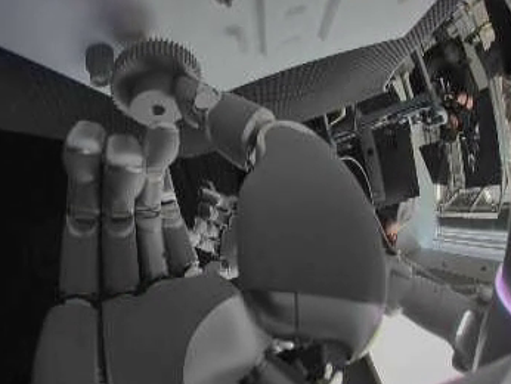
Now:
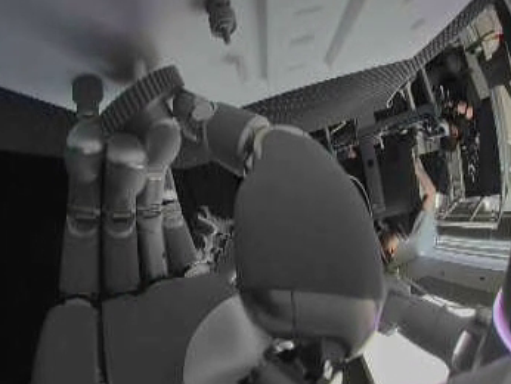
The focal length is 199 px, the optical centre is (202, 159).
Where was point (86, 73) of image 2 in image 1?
[99, 41]
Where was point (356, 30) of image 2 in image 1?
[346, 3]
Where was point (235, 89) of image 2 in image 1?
[235, 64]
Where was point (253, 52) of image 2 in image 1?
[251, 24]
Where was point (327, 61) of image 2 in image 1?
[320, 35]
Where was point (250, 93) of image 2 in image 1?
[250, 68]
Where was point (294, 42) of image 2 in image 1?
[289, 13]
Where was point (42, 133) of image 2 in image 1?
[49, 111]
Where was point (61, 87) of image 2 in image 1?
[74, 56]
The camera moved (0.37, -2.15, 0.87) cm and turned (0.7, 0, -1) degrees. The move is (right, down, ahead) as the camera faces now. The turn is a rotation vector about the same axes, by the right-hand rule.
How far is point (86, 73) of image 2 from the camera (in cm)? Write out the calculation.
Match in image 1: (99, 41)
Lens distortion: too large to triangulate
Depth ≈ 11.4 cm
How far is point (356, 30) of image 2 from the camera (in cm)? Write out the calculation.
Match in image 1: (346, 3)
Lens distortion: too large to triangulate
Depth ≈ 11.4 cm
